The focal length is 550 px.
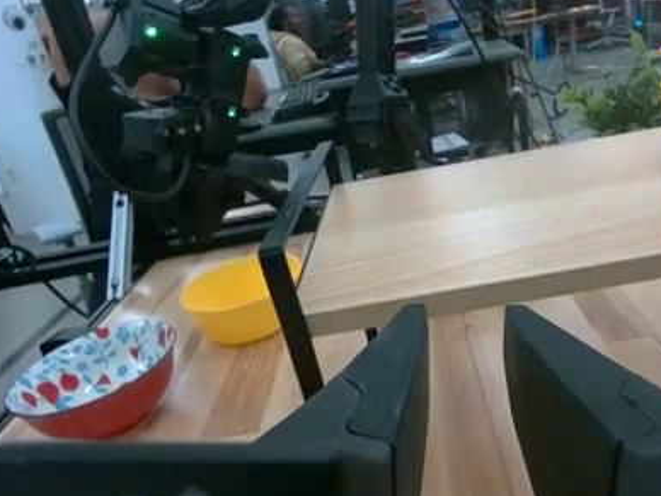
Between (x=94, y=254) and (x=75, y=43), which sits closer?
(x=75, y=43)

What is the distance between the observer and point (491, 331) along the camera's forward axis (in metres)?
0.457

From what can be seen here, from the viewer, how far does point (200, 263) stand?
30.46 inches

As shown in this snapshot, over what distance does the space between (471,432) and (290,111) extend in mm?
1027

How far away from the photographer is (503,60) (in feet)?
3.721

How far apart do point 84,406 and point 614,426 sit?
41.5 cm

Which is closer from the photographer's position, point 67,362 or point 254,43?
point 67,362

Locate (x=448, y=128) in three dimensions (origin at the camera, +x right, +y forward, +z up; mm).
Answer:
(265, 1201, 266)

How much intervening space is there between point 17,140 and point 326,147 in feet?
12.601

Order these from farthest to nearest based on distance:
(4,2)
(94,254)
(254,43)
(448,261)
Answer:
1. (4,2)
2. (94,254)
3. (254,43)
4. (448,261)

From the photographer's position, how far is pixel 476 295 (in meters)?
0.234

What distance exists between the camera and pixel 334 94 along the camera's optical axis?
3.908 ft

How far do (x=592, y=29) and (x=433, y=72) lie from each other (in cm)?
293.8

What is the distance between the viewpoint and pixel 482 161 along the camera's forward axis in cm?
40.0

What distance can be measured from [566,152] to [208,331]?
0.357 m

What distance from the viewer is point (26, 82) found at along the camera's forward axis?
366.5 centimetres

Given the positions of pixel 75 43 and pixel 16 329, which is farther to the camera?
pixel 16 329

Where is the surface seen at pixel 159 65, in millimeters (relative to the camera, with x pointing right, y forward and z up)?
(-155, 531, 169)

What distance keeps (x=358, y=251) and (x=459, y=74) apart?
963 mm

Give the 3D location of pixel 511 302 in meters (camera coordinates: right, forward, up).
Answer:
(0.079, 0.233, -0.024)

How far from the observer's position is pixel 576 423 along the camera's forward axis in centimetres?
6.6

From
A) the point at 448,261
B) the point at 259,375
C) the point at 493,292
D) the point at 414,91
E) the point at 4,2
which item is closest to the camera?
the point at 493,292

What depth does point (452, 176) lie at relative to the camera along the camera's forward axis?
1.253 ft
